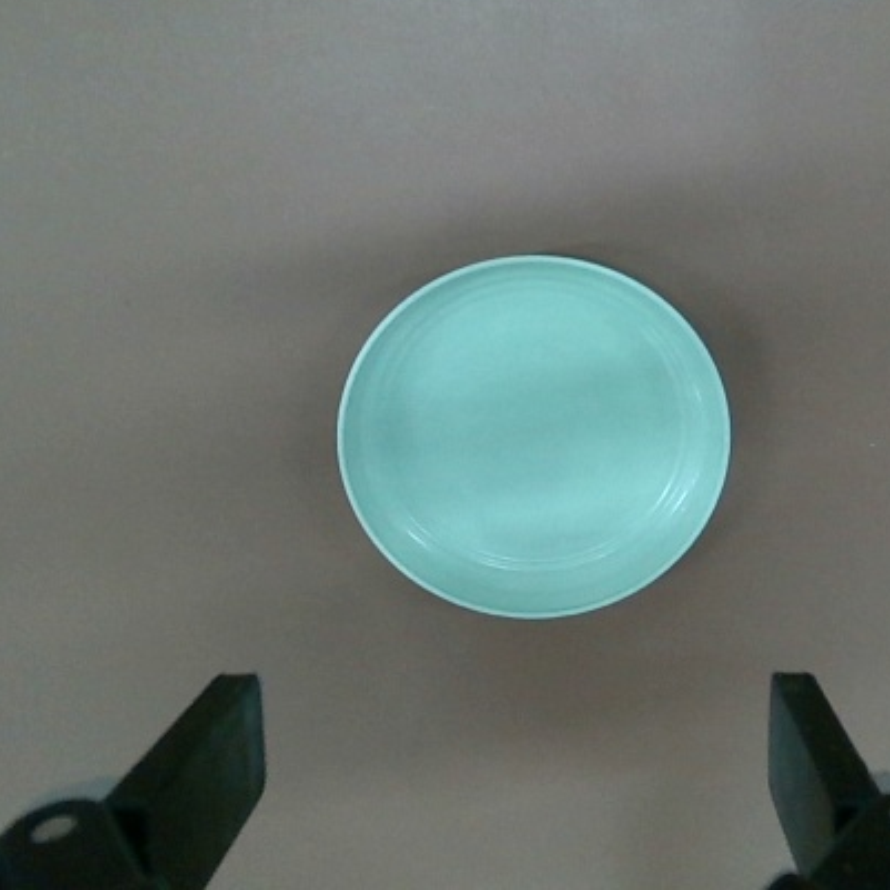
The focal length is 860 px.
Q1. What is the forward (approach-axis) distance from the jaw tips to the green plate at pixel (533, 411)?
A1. 28.9 centimetres

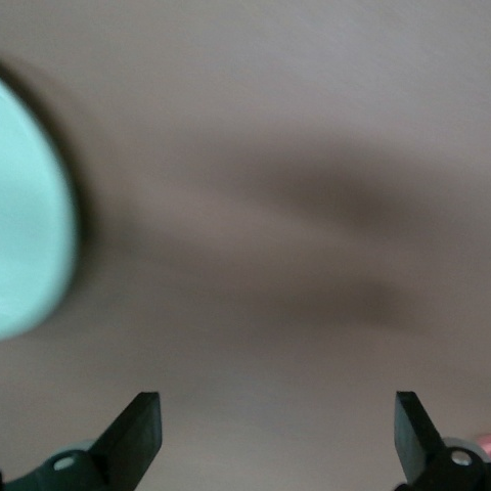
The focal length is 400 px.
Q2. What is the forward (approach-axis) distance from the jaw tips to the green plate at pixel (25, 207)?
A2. 9.3 centimetres

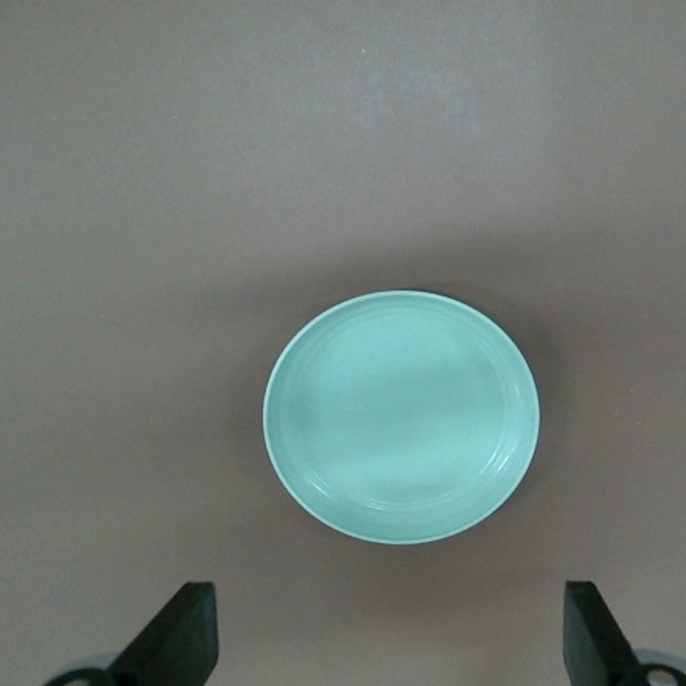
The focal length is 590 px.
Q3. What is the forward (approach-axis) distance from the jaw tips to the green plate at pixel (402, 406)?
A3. 27.9 centimetres

